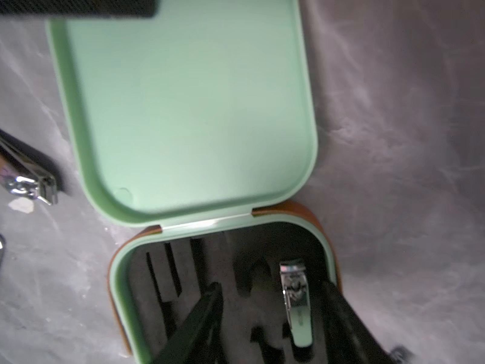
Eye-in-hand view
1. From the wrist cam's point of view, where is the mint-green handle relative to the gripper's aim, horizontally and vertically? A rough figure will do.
right: 2 cm, down: 1 cm
